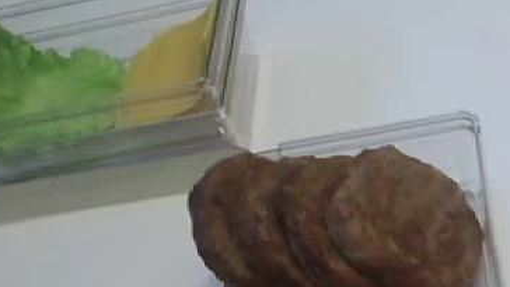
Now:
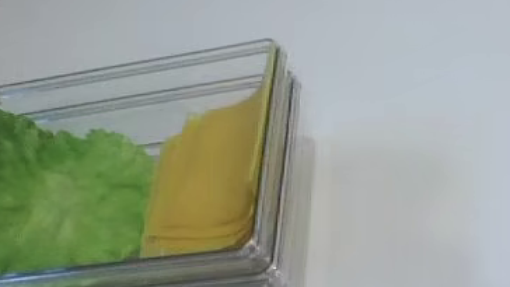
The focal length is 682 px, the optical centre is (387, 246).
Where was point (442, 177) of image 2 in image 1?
[358, 70]
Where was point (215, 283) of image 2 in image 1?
[177, 124]
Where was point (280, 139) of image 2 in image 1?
[229, 28]
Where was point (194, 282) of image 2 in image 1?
[160, 124]
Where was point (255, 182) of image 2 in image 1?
[209, 45]
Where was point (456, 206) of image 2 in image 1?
[368, 87]
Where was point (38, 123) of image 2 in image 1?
[30, 43]
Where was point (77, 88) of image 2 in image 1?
[64, 11]
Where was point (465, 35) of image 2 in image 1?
out of view
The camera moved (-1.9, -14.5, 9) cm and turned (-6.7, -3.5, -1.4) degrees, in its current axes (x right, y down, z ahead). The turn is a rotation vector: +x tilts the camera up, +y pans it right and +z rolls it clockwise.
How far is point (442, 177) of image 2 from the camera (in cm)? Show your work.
Match in image 1: (358, 70)
Lens distortion: small
Without the rotation = (358, 70) rotated by (6.7, 3.5, 1.4) degrees = (405, -18)
Disparity in y = -18 - 177 = -195 px
Pixels from centre = -18 - 246 = -264 px
Depth = (focal length * move down - pixels from centre * move ahead) / disparity = (682 * (-14.5) - (-264) * 9) / (-195) = (-9889 - (-2376)) / (-195) = -7513 / (-195) = 38.5 cm
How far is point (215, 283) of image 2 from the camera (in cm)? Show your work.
Match in image 1: (177, 124)
Lens distortion: small
Without the rotation = (177, 124) rotated by (6.7, 3.5, 1.4) degrees = (221, 38)
Disparity in y = 38 - 283 = -245 px
Pixels from centre = 38 - 246 = -208 px
Depth = (focal length * move down - pixels from centre * move ahead) / disparity = (682 * (-14.5) - (-208) * 9) / (-245) = (-9889 - (-1872)) / (-245) = -8017 / (-245) = 32.7 cm
